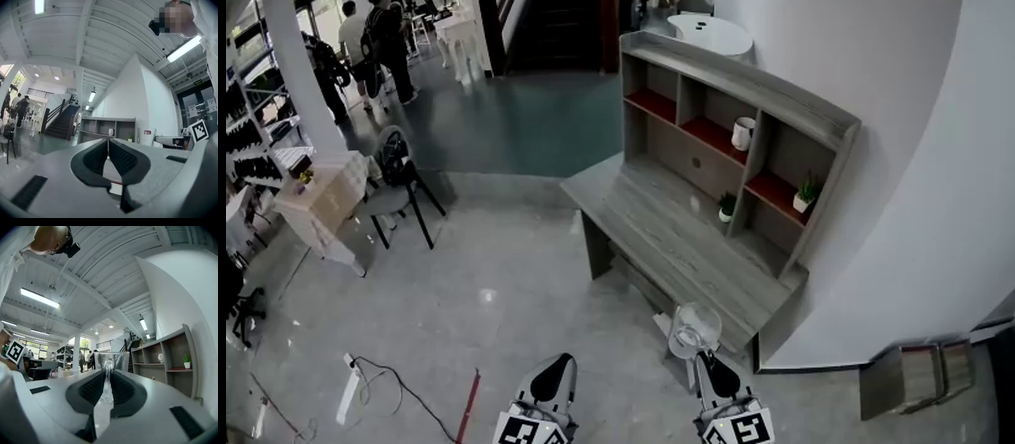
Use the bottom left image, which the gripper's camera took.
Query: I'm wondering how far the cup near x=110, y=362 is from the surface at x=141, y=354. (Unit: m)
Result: 1.09 metres
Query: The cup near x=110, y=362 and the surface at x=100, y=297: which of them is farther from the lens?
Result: The surface at x=100, y=297
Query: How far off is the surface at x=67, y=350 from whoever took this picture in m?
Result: 2.93 metres
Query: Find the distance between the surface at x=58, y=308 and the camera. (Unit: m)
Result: 1.98 metres
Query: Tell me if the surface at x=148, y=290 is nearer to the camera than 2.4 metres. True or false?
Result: True
